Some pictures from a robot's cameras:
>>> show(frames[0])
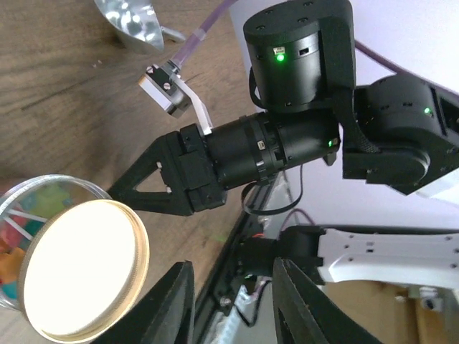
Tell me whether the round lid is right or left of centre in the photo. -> left
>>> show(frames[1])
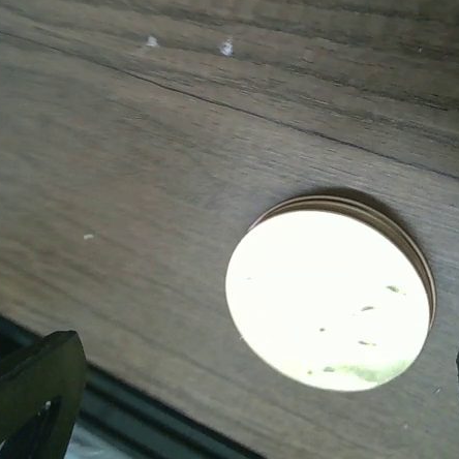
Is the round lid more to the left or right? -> right
